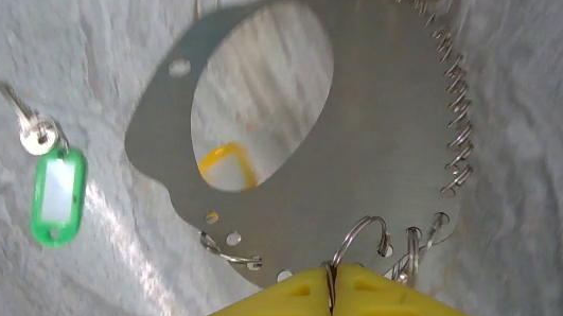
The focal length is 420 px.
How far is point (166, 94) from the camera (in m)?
0.212
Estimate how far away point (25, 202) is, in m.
0.203
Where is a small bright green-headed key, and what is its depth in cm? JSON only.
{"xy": [60, 169], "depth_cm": 20.3}
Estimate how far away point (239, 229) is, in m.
0.201
